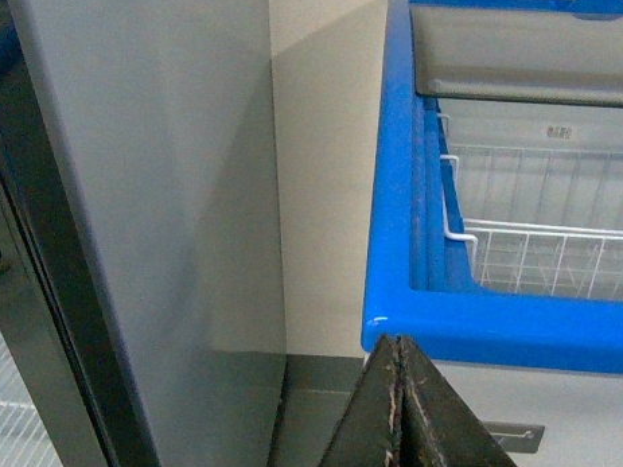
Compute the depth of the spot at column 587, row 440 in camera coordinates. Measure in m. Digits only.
0.272

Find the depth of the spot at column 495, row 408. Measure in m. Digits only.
0.264

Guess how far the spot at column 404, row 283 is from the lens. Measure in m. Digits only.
0.257

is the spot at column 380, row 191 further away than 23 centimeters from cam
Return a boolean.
True

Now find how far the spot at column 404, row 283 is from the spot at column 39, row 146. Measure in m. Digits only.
0.178

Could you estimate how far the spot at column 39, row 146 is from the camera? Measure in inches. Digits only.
9.7

